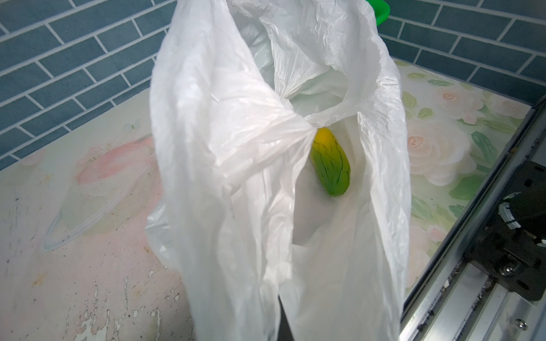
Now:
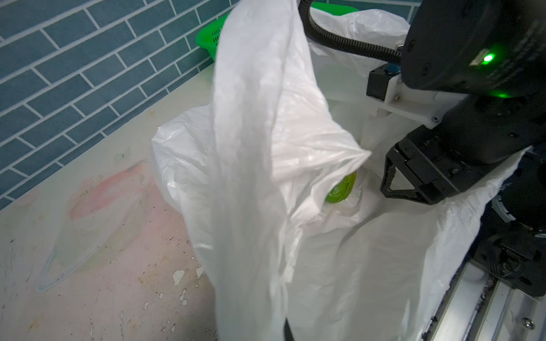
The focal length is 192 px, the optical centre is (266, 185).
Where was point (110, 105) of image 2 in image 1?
[122, 73]
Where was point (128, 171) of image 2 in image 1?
[137, 142]
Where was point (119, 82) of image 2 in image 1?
[132, 51]
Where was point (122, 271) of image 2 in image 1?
[128, 238]
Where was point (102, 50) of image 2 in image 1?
[119, 15]
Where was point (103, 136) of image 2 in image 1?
[113, 105]
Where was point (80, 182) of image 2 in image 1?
[88, 148]
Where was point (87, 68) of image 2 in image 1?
[102, 32]
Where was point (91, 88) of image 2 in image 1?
[105, 53]
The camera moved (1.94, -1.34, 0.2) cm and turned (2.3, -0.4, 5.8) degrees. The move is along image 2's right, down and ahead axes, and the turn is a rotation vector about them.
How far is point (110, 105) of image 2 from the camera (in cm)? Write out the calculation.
Same point in image 1: (122, 73)
Lens distortion: small, but non-square pixels can throw off triangulation
Estimated depth ≈ 51.9 cm
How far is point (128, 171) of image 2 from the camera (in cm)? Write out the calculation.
Same point in image 1: (137, 142)
Lens distortion: small
Without the rotation = (137, 142) rotated by (-2.3, 0.4, -5.8) degrees = (137, 163)
Disparity in x = 137 - 128 = 9 px, too small to triangulate
Estimated depth ≈ 43.0 cm
